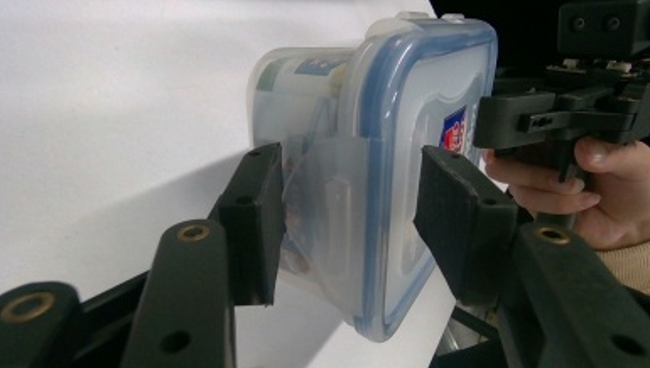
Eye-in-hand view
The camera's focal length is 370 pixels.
**Question:** Estimate how far from the lens the container at pixel (x=392, y=134) is. Tell me briefly.
**Answer:** Roughly 94 mm from the viewpoint.

**Question:** Is the spot at pixel (x=137, y=211) in excess of 300 mm from the lens? Write 1 for yes and 0 for no.
**Answer:** 0

**Question:** Quick one: depth of the spot at pixel (x=243, y=54)? Tell me briefly.
**Answer:** Depth: 196 mm.

**Question:** Tell me which of the spot at pixel (x=382, y=225) and the spot at pixel (x=154, y=22) sits nearer to the lens. Answer in a sentence.
**Answer:** It looks like the spot at pixel (x=382, y=225) is nearer.

**Question:** I wonder if the spot at pixel (x=167, y=218) is further away from the camera than the spot at pixel (x=400, y=113). Write 1 for yes and 0 for no.
**Answer:** 1

**Question:** please estimate depth for the spot at pixel (x=365, y=95)
Tell me briefly.
**Answer:** Looks like 90 mm.

